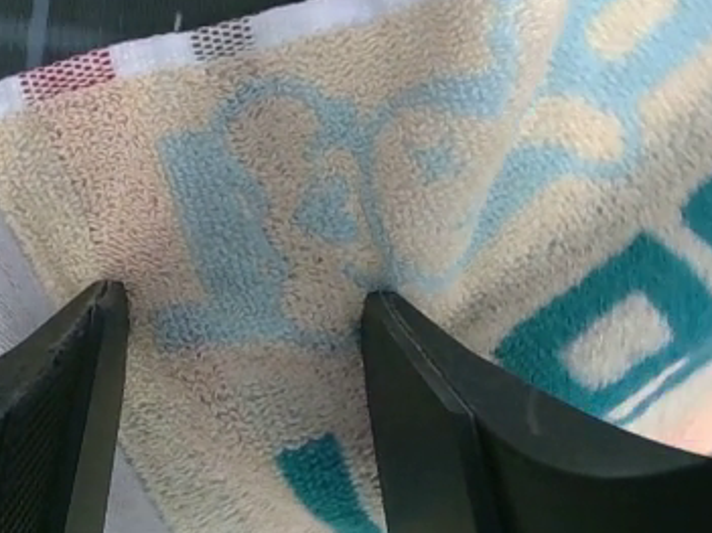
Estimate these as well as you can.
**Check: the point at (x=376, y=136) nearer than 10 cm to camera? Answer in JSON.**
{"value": false}

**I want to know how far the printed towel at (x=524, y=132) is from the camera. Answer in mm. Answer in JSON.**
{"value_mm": 146}

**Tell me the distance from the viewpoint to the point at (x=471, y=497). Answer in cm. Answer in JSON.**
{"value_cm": 8}

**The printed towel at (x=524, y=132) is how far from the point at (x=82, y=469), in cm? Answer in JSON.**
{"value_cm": 9}

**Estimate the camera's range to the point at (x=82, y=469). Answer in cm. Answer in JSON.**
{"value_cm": 11}

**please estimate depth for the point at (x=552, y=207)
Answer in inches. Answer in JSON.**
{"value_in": 6}

